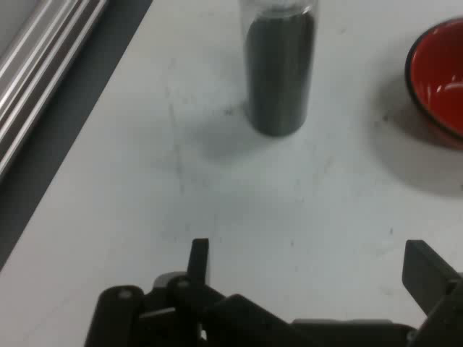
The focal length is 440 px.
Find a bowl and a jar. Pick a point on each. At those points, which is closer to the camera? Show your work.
Bowl: pixel (437, 79), depth ≈ 46.3 cm
Jar: pixel (280, 68), depth ≈ 37.5 cm
Depths: 37.5 < 46.3
Closer: jar
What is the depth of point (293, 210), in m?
0.422
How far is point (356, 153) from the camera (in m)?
0.444
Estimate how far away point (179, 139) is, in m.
0.469
